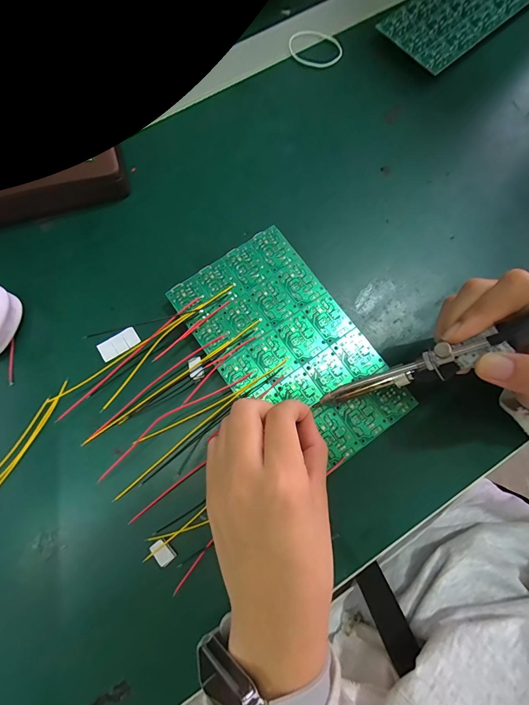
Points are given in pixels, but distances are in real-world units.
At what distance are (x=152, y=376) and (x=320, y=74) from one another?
12.79 inches

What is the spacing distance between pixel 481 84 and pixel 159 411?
40.9 cm

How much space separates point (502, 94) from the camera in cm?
30.3

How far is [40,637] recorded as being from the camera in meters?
0.212

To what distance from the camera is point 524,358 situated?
0.165 metres

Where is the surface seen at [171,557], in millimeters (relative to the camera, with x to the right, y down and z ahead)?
(-62, 137, 221)

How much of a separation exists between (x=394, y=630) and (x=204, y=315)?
28.0 cm

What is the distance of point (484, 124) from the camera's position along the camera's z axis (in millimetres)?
301

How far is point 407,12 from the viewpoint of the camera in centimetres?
31.2

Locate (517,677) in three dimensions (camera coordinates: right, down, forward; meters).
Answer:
(0.154, 0.197, 0.199)

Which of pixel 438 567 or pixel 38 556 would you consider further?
pixel 438 567

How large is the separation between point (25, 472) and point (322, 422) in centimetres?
21.2

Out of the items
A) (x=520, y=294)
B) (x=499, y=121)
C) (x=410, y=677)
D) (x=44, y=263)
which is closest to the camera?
(x=520, y=294)

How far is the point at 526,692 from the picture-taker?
19.6 cm

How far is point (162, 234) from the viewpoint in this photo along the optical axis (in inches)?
10.86

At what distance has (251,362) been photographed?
0.785 ft

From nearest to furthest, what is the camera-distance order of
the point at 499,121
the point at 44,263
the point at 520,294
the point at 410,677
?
the point at 520,294, the point at 410,677, the point at 44,263, the point at 499,121

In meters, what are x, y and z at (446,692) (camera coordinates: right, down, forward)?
(0.113, 0.210, 0.203)

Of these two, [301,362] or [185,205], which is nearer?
[301,362]

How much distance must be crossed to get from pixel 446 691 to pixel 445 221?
33.6 centimetres

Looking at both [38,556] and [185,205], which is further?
[185,205]

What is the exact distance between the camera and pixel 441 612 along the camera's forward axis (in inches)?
9.89

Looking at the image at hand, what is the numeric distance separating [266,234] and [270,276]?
0.117ft
